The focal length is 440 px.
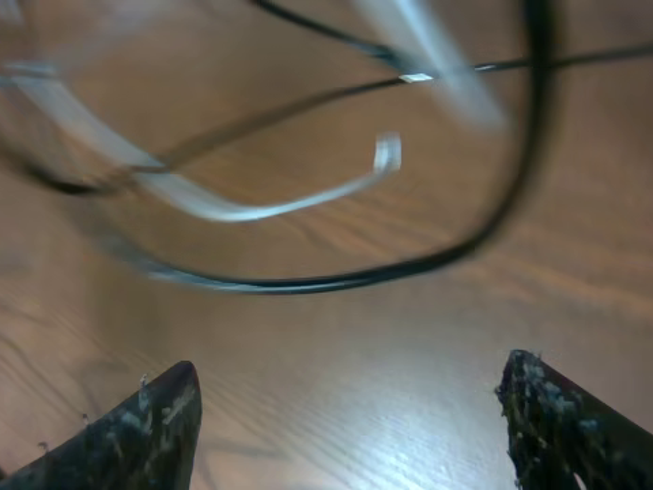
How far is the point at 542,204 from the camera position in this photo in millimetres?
304

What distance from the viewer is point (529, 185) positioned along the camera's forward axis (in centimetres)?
31.0

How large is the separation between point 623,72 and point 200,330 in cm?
41.3

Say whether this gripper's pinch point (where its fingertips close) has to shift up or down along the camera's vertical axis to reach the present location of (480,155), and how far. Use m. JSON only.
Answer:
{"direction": "up", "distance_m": 0.102}

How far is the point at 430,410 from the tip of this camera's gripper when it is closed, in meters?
0.253

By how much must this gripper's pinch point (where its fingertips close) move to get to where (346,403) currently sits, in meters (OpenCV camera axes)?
(0.013, 0.093, 0.260)

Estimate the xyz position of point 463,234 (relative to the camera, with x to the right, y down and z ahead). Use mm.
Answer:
(103, -8, 329)

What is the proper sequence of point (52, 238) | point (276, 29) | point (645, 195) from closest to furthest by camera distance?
1. point (645, 195)
2. point (276, 29)
3. point (52, 238)

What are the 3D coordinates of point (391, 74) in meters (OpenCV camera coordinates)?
(0.056, -0.148, 0.379)

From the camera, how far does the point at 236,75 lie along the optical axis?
1.547ft

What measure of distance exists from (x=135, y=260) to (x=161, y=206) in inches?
2.74

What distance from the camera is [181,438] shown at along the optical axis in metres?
0.086

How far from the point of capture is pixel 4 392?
1.967 feet

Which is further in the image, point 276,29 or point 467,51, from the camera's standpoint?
point 276,29

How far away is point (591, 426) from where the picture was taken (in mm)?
62

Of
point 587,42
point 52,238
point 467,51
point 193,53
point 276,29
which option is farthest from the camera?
point 52,238

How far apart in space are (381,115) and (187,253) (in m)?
0.246

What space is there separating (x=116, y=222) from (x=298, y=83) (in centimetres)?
28.0

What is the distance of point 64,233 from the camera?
0.584 meters

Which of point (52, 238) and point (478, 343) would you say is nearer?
point (478, 343)

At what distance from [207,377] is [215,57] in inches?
13.45

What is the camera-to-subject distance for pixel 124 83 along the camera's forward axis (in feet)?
1.865

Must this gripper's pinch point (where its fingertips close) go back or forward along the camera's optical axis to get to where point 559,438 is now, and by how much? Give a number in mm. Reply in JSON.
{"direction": "back", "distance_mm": 26}

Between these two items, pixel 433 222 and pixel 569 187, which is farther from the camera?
pixel 433 222

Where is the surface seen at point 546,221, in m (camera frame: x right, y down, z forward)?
(0.153, -0.017, 0.301)

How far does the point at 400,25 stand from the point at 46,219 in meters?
0.526

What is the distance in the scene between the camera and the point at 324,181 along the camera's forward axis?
0.396 metres
